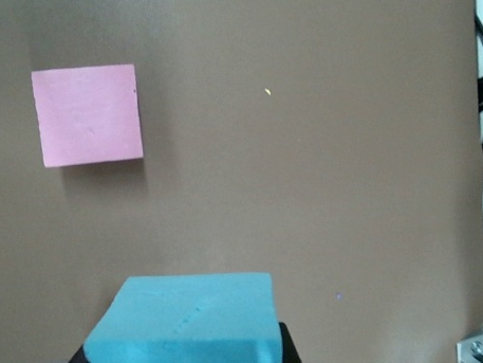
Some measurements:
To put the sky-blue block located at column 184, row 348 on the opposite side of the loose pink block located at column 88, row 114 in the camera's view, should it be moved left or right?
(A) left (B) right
(A)
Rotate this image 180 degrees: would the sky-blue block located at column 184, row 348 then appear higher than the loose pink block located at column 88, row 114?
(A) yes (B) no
(A)
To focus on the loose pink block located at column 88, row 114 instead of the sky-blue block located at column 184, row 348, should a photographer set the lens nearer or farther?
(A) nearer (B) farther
(B)
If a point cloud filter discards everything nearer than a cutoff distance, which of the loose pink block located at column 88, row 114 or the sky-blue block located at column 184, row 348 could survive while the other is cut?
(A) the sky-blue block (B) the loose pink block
(B)
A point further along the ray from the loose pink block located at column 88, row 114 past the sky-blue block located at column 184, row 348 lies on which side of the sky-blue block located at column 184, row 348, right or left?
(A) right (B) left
(A)
